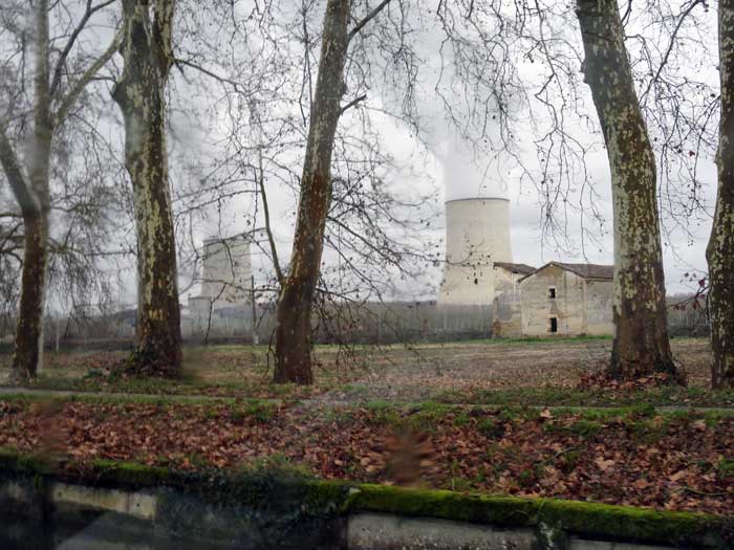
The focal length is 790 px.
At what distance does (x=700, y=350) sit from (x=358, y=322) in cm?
1496

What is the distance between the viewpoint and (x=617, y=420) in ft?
20.8

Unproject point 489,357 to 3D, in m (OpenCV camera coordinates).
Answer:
(3.98, 2.70, 25.64)

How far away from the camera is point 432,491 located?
5414 mm

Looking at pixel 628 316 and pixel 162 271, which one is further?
pixel 162 271

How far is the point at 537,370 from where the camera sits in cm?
1830

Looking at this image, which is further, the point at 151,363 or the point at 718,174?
the point at 151,363

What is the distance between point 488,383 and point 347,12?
6.41 metres

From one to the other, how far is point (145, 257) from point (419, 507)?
7.86 m

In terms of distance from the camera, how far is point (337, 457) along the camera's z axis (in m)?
6.46

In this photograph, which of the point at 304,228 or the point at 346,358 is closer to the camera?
the point at 304,228

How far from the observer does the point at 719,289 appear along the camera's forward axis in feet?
28.5

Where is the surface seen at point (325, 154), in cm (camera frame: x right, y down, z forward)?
(-60, -174, 1137)

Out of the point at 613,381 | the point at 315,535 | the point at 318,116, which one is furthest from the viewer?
the point at 318,116

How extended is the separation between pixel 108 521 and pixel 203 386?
3.81 meters

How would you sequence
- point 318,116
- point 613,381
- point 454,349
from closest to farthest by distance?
point 613,381, point 318,116, point 454,349

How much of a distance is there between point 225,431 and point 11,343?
15.4 metres

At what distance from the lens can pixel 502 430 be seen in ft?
21.7

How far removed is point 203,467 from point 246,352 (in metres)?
11.4

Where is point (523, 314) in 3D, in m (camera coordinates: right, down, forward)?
(8.95, 2.28, 44.97)

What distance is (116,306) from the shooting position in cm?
1644

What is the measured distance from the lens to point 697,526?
4.57 m

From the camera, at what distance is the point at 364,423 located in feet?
23.4
